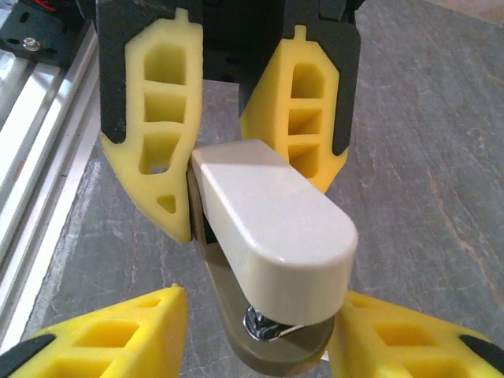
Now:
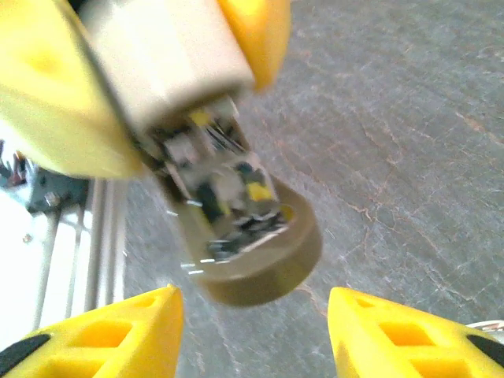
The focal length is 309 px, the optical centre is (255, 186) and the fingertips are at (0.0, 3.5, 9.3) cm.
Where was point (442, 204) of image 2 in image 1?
[380, 237]
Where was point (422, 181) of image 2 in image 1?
[376, 212]
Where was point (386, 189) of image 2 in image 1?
[347, 204]
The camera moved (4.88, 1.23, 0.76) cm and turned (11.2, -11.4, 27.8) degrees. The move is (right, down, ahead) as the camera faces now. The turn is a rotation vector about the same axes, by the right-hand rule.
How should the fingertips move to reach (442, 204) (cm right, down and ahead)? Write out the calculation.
Same point in image 1: (380, 237)
Lens distortion: small
Without the rotation = (380, 237) rotated by (-11.2, 11.4, -27.8) degrees = (490, 217)
Disparity in x = 490 - 442 = 48 px
Pixels from centre = 490 - 255 = 235 px
Depth = (focal length * move right - pixels from centre * move ahead) / disparity = (309 * 4.88 - 235 * 0.76) / 48 = (1507.92 - 178.6) / 48 = 1329.32 / 48 = 27.7 cm
Right of the camera ~ 17.0 cm
Down from the camera ~ 1.6 cm
Offset = (right, down, depth) - fingertips = (17.0, 1.6, 27.7) - (0.0, 3.5, 9.3) = (17.0, -1.9, 18.4) cm
Between the fingers? no
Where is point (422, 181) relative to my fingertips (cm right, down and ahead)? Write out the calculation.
Same point in image 1: (376, 212)
Lens distortion: small
Without the rotation = (376, 212) rotated by (-11.2, 11.4, -27.8) degrees = (468, 194)
Disparity in x = 468 - 422 = 46 px
Pixels from centre = 468 - 255 = 213 px
Depth = (focal length * move right - pixels from centre * move ahead) / disparity = (309 * 4.88 - 213 * 0.76) / 46 = (1507.92 - 161.88) / 46 = 1346.04 / 46 = 29.3 cm
Right of the camera ~ 16.0 cm
Down from the camera ~ -0.5 cm
Offset = (right, down, depth) - fingertips = (16.0, -0.5, 29.3) - (0.0, 3.5, 9.3) = (16.0, -4.0, 20.0) cm
Between the fingers? no
